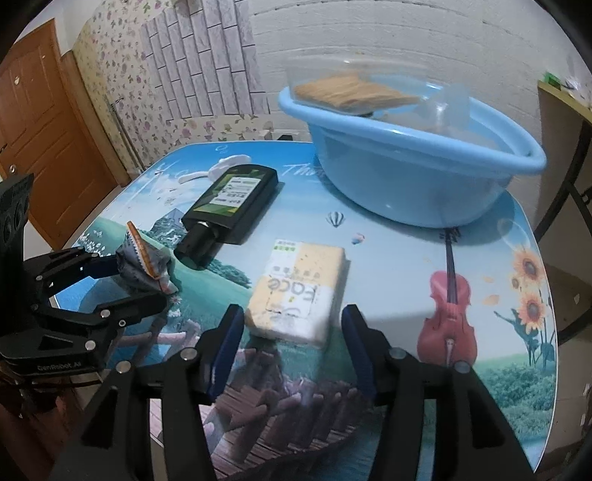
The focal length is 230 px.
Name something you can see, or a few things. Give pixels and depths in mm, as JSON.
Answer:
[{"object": "white-and-yellow soft tissue pack", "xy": [299, 288], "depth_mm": 122}, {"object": "picture-printed counter", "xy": [390, 266], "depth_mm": 154}]

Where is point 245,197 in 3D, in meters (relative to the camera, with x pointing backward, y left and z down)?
(-0.190, 0.042, -0.037)

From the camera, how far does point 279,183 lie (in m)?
0.24

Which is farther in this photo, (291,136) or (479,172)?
(291,136)

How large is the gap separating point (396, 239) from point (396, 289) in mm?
46

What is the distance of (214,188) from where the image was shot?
8.19 inches

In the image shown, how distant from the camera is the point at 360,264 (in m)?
0.16

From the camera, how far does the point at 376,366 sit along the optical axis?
0.07 meters

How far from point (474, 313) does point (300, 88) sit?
0.19 m

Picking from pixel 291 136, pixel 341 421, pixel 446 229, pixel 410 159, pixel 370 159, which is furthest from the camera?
pixel 291 136

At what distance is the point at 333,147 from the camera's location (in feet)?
0.51

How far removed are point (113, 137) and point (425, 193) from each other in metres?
2.09

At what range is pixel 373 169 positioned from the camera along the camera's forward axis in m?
0.14

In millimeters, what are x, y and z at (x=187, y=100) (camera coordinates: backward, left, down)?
(-831, 493, -644)

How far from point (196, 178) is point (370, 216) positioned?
22.2 centimetres

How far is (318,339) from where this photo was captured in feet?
0.35

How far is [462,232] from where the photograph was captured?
0.17m

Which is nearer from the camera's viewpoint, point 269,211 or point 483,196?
point 483,196
